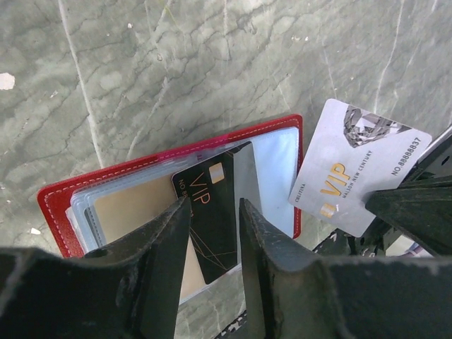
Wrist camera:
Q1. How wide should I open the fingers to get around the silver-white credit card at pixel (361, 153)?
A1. about 5.3 cm

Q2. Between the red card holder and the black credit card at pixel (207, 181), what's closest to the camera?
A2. the red card holder

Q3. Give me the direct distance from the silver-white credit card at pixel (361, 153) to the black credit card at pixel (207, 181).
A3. about 8.8 cm

